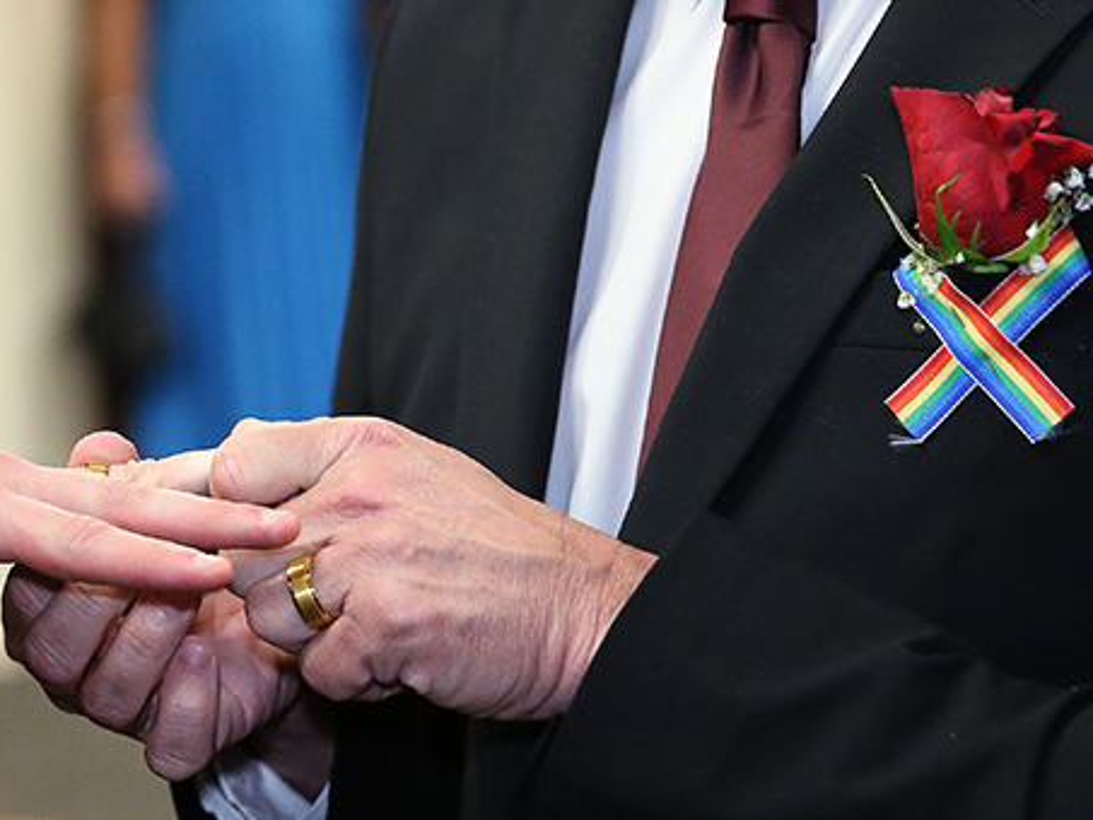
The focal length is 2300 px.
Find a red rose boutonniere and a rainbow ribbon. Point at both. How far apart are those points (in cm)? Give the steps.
Red rose boutonniere: pixel (990, 230), depth ≈ 77.5 cm
Rainbow ribbon: pixel (990, 346), depth ≈ 77.3 cm
Difference in the image plane ≈ 3.9 cm
Depth difference = 77.5 − 77.3 = 0.2 cm
Straight-line distance = √(difference in the image plane² + depth difference²) = √(3.9² + 0.2²) = 3.9 cm
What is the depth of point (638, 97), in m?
0.920
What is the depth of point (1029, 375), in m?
0.774
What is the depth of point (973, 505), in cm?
78.2
